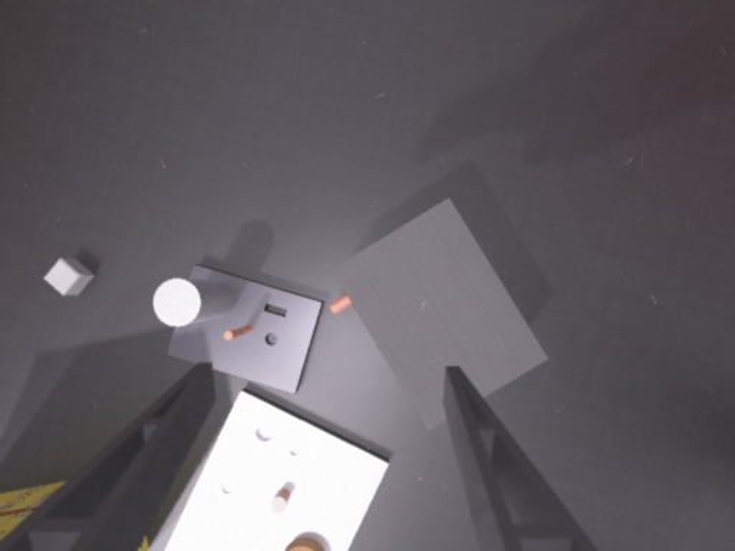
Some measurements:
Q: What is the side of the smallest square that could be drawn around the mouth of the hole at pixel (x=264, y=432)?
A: 0.5 inches.
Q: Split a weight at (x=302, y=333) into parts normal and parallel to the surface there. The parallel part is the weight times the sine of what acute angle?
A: 0°.
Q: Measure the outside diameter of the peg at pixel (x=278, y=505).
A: 0.4 inches.
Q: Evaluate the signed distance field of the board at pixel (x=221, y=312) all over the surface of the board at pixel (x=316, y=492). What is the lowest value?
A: 0.4 inches.
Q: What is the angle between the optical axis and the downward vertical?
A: 2°.
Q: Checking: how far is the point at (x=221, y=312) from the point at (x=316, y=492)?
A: 5.6 inches.
